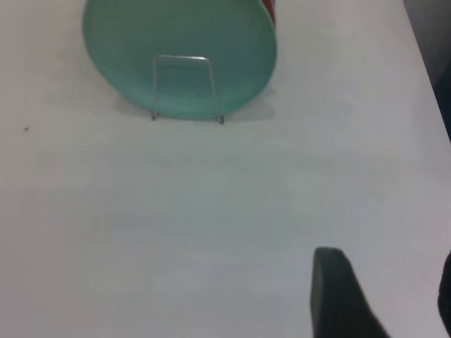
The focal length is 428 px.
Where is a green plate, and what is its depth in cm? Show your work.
Pixel: (179, 35)
Edges: (93, 62), (275, 62)
Apparent size = 275 - 93 = 182 px
Physical size ≈ 20.7 cm
Depth = focal length * physical size / apparent size = 428 * 20.7 / 182 = 48.7 cm
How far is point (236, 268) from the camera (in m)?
0.437
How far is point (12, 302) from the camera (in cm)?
41.4
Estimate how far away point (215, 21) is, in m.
0.482
